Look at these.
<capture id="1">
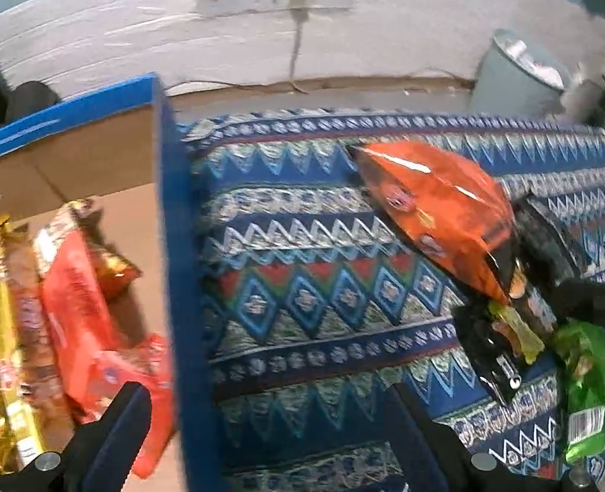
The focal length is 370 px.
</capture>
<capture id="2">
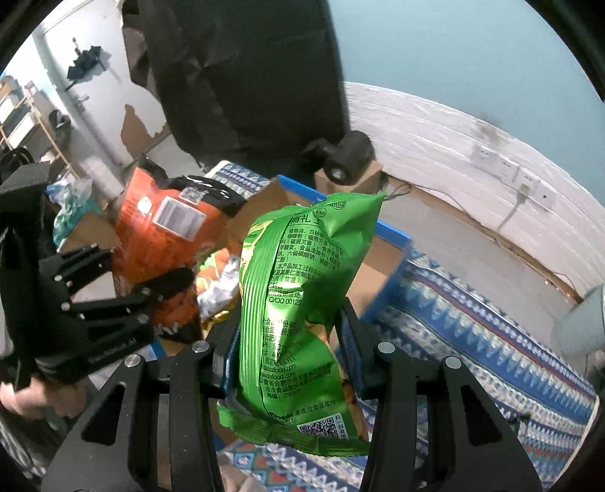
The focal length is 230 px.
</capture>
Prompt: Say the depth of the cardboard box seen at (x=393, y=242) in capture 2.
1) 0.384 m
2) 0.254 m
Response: 2) 0.254 m

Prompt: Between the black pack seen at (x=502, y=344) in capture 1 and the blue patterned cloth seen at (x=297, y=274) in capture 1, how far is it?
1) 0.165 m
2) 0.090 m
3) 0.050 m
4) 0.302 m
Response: 1) 0.165 m

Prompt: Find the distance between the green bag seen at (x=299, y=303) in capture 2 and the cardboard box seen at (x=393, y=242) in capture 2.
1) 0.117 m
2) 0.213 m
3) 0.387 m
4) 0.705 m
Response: 2) 0.213 m

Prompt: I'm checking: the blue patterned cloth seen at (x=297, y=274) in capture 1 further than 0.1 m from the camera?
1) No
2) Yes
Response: 2) Yes

